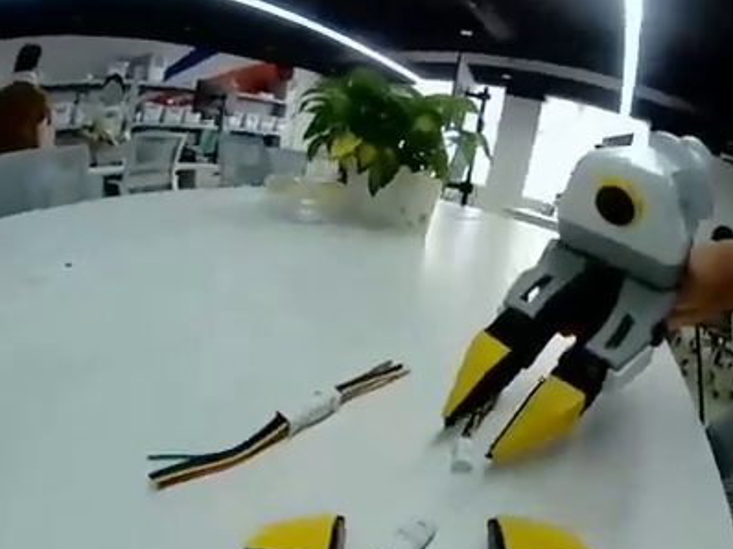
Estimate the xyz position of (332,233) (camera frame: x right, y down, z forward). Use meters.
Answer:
(-0.056, -0.068, 0.636)

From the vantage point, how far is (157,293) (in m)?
0.301

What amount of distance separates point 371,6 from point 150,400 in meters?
5.271

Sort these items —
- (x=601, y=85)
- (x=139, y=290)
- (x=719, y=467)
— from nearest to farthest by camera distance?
1. (x=719, y=467)
2. (x=139, y=290)
3. (x=601, y=85)

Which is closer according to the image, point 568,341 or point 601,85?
point 568,341

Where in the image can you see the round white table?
(58, 341)

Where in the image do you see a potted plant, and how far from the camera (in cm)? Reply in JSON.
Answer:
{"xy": [382, 139], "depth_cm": 68.8}

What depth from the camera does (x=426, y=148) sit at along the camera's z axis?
70.4 centimetres

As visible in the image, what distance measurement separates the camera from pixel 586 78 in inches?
165.34

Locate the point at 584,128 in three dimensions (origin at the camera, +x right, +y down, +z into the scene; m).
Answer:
(3.025, -2.268, 4.732)

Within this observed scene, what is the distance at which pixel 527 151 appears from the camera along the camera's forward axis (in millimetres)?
5214

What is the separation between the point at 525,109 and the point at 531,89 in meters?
0.357

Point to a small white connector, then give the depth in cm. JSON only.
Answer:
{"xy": [463, 454], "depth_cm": 16.2}

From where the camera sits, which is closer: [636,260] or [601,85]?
[636,260]

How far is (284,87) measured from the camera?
19.774 ft

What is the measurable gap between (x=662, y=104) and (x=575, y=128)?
1395 millimetres

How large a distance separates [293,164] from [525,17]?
370.4 cm

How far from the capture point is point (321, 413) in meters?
0.178

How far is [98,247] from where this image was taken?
0.421 meters

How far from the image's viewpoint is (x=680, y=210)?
0.144 metres
